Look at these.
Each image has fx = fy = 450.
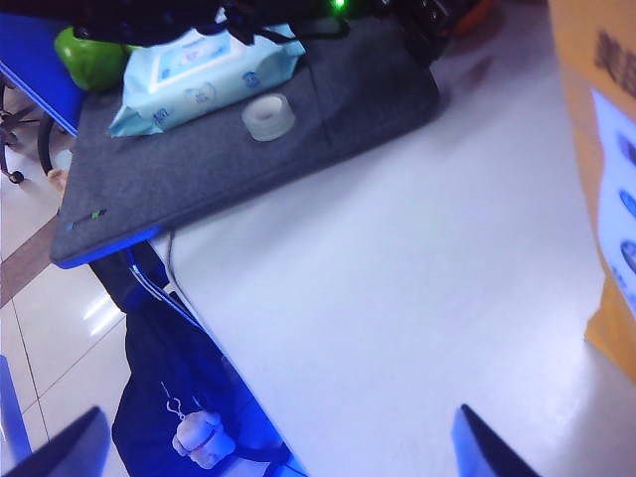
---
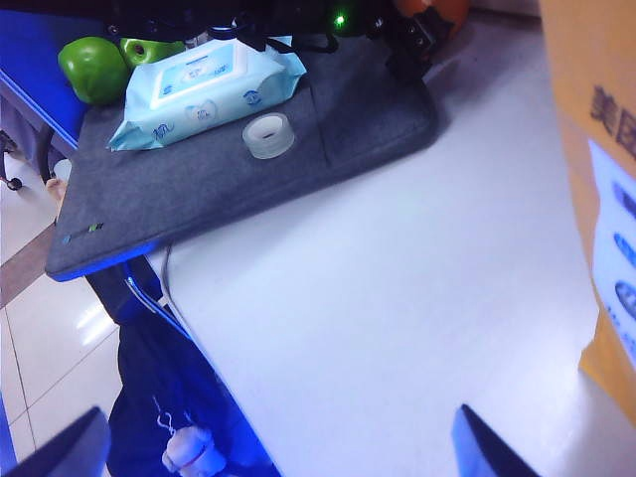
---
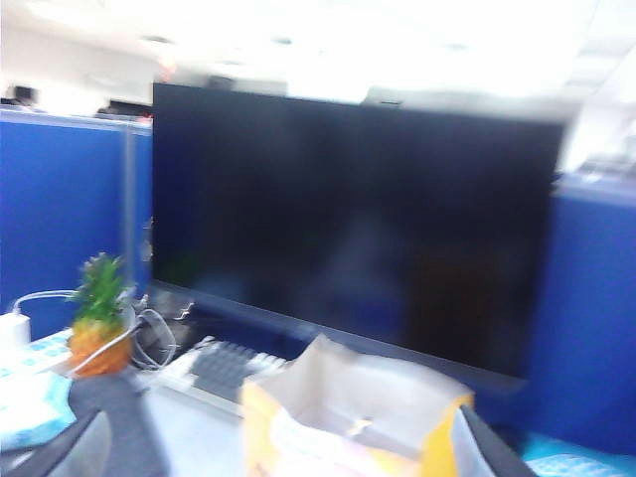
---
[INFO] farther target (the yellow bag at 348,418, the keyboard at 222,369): The keyboard
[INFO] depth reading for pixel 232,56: 169.9 inches
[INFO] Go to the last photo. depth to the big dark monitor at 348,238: 25.4 inches
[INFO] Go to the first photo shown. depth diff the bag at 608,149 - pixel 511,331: -6.5 inches
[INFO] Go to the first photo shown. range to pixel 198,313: 14.9 inches
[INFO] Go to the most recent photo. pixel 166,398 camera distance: 30.9 inches
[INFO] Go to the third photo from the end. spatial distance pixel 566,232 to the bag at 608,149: 8.1 inches
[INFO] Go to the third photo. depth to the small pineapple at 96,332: 30.4 inches
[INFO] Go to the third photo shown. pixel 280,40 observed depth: 165.7 inches
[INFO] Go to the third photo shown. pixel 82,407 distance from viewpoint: 27.5 inches
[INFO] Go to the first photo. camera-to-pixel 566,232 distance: 11.4 inches
